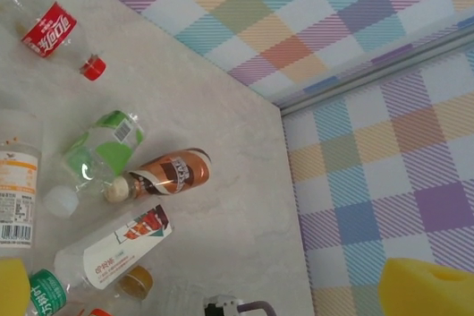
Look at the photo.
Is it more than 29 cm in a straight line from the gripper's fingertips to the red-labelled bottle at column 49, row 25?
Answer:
Yes.
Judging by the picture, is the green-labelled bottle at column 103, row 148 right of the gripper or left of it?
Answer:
Left.
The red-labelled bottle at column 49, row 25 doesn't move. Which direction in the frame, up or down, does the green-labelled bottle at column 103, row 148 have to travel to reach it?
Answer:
Up.
